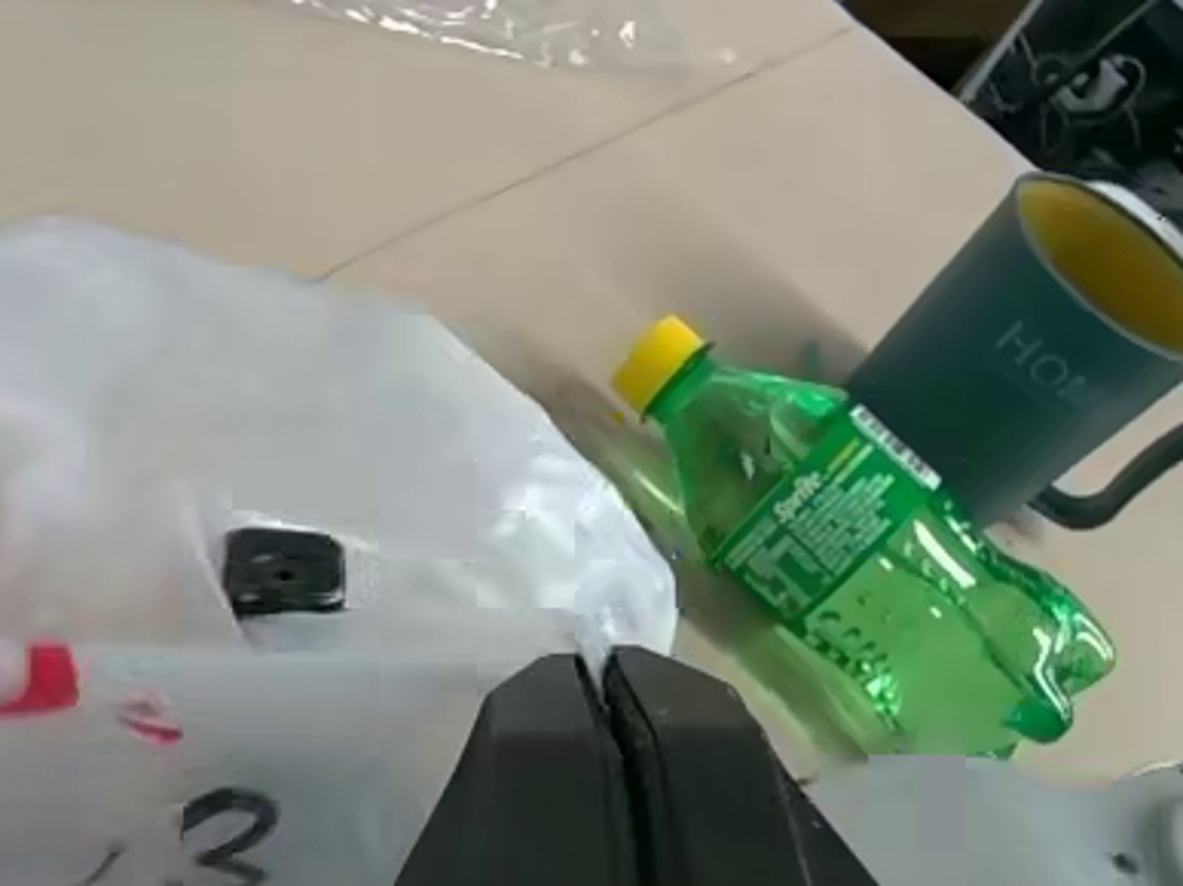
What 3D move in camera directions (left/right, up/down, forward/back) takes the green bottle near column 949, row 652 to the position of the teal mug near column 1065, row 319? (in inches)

right: 1.5 inches, then up: 3.6 inches, then forward: 0.6 inches

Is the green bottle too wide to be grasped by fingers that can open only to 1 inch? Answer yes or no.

yes

